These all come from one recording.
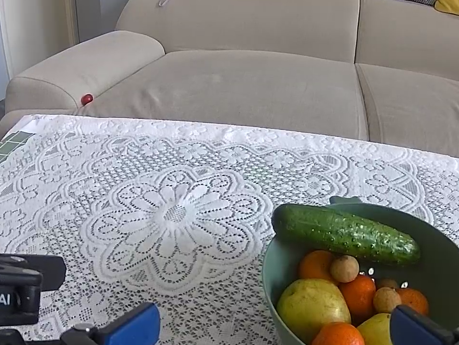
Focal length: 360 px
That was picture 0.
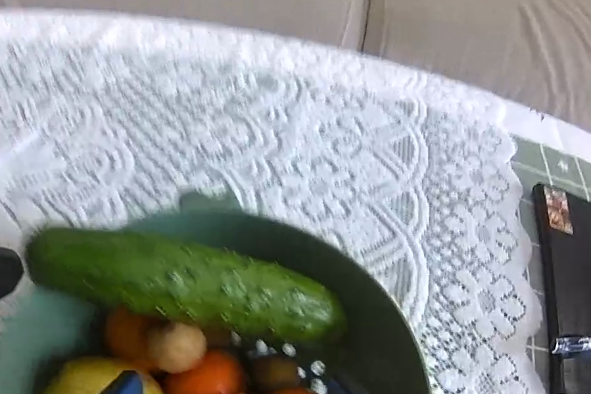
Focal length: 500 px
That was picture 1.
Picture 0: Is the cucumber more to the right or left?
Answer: right
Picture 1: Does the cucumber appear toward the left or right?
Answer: left
